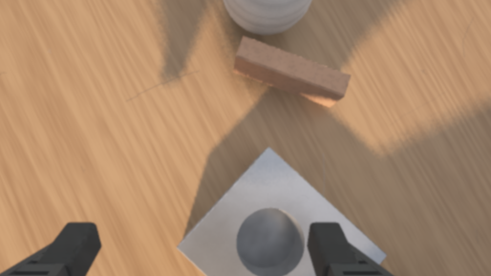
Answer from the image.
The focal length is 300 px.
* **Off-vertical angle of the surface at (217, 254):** 90°
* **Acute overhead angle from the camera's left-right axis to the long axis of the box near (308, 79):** 19°
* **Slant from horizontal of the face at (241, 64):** 89°
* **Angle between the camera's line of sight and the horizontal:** 79°
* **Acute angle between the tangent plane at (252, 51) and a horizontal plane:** 0°
